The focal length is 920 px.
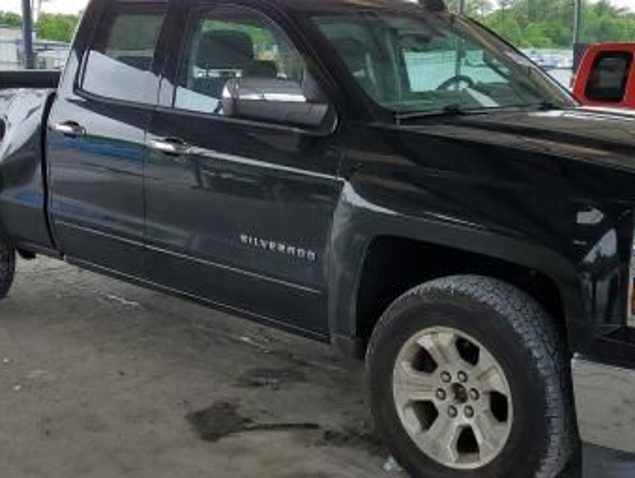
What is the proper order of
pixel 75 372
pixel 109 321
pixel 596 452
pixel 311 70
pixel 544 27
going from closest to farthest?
pixel 596 452 → pixel 311 70 → pixel 75 372 → pixel 109 321 → pixel 544 27

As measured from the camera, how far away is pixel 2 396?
4278mm

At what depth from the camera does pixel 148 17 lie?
169 inches

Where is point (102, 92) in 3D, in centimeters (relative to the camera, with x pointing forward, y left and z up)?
(445, 103, 70)

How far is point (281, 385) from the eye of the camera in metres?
4.45

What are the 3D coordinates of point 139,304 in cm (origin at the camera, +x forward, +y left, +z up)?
(574, 110, -41)

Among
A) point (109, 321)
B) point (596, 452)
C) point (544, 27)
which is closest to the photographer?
point (596, 452)

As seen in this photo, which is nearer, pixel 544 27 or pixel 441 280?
pixel 441 280

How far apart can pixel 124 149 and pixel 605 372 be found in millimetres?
2454

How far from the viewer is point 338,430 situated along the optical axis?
12.9 ft

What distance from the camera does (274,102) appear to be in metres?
3.57

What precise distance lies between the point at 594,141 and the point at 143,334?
2.91 meters

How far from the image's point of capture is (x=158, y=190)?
13.6 ft

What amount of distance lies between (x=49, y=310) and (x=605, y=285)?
3.81 metres

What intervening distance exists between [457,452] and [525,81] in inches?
73.4

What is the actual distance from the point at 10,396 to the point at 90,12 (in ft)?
6.23

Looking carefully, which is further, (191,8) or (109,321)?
(109,321)

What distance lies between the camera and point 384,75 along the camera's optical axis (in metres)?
3.72

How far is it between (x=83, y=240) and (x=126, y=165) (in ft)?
1.93

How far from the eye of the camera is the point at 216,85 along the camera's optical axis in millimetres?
3954

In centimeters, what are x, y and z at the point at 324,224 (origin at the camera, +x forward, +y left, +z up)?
(352, -3, 6)

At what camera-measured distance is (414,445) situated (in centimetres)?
333

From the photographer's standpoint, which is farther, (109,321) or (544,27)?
(544,27)
